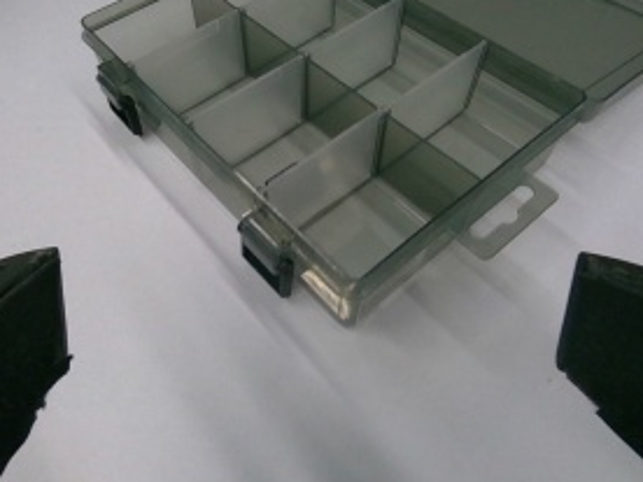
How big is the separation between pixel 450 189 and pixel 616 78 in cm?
12.8

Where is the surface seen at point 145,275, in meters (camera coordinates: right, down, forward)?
(-0.075, 0.015, 0.208)

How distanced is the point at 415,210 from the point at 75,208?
0.16 metres

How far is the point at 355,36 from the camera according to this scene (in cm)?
23.8

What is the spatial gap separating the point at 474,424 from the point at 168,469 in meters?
0.10

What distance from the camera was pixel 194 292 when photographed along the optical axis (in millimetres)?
204

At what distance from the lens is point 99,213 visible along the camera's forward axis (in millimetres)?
226

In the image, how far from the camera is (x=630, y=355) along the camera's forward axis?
7.9cm

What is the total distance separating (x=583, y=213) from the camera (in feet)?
0.75

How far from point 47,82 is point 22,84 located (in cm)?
1.6

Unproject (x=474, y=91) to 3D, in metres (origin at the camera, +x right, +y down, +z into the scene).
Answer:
(0.072, -0.071, 0.250)

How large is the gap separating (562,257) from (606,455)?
0.07m

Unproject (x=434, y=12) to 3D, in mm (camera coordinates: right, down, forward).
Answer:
(52, -106, 239)

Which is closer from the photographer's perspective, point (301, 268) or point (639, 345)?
point (639, 345)

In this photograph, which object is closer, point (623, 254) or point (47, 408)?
point (47, 408)

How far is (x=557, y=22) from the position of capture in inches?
11.55

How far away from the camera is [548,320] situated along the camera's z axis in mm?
202

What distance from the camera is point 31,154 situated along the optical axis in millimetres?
245

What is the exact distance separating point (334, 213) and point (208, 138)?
2.51 inches

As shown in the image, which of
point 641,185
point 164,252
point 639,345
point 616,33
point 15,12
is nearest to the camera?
point 639,345

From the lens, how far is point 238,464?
0.557ft

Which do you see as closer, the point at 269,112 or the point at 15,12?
the point at 269,112

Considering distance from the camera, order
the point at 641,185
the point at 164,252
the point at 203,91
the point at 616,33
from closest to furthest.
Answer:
the point at 164,252, the point at 641,185, the point at 203,91, the point at 616,33
